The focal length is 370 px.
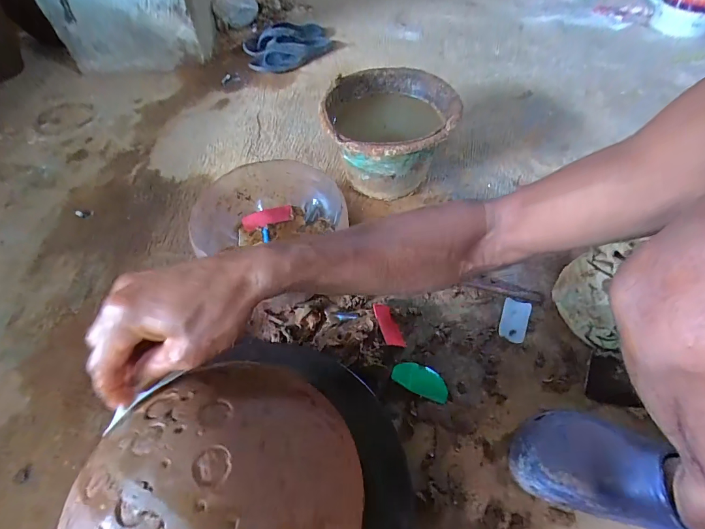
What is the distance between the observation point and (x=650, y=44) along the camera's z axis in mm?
982

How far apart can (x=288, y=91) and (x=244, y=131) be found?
20.8 centimetres

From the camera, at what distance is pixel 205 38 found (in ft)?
3.797

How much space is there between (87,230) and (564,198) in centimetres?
80.9

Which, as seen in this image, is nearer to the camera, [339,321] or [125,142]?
[339,321]

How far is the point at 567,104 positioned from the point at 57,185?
1.186 meters

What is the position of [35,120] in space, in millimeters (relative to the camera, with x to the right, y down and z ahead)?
(-797, -362, 923)

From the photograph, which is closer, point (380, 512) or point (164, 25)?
point (380, 512)

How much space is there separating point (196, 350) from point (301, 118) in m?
0.796

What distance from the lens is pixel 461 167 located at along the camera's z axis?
773mm

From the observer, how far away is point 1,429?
50.1cm

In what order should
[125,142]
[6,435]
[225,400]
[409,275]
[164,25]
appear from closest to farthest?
[225,400] < [409,275] < [6,435] < [125,142] < [164,25]

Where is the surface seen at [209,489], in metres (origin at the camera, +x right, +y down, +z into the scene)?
(-0.086, 0.135, 0.220)

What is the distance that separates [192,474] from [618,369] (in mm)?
560

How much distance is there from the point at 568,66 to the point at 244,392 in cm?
112.3

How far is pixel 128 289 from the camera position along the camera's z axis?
0.794ft

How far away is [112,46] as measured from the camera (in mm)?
1015

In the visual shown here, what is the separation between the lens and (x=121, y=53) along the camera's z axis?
1.030 metres

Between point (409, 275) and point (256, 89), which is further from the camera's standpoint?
point (256, 89)

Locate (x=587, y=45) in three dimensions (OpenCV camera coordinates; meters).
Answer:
(0.665, -0.620, 1.039)

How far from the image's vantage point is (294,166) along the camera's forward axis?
25.37 inches

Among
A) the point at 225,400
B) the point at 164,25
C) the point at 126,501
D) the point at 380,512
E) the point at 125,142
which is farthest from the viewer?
the point at 164,25

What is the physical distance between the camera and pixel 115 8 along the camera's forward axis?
3.104 ft
